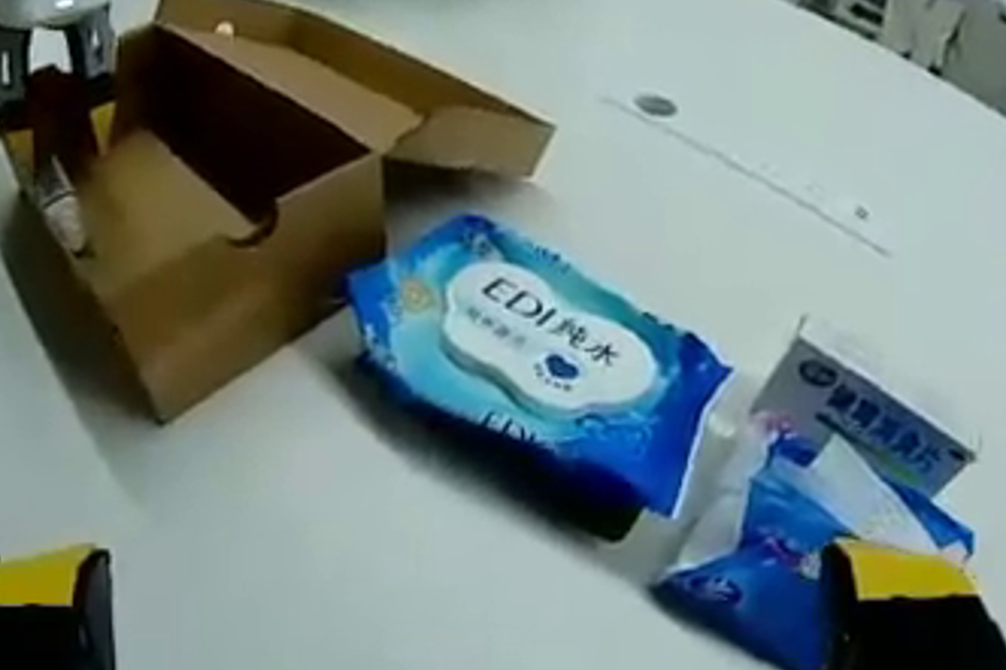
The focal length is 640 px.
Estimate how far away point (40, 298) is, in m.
0.346
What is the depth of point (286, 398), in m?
0.311
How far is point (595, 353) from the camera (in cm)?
29.5
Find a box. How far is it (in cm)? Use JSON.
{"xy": [828, 392], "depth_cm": 27.3}
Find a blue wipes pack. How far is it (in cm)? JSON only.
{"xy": [483, 325], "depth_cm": 30.0}
